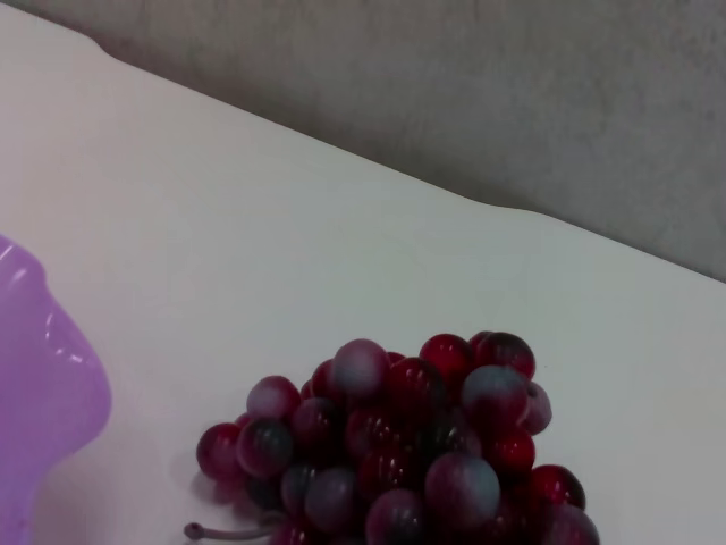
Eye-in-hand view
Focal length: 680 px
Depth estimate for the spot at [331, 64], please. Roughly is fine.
Its depth is about 54 centimetres.
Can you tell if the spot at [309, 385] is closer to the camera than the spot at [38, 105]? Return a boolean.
true
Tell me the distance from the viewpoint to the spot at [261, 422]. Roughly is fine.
Maybe 22 centimetres.
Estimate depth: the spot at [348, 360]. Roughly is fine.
22 centimetres, roughly.
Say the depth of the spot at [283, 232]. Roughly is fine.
Approximately 41 centimetres.
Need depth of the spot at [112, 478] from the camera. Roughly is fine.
Around 24 centimetres.
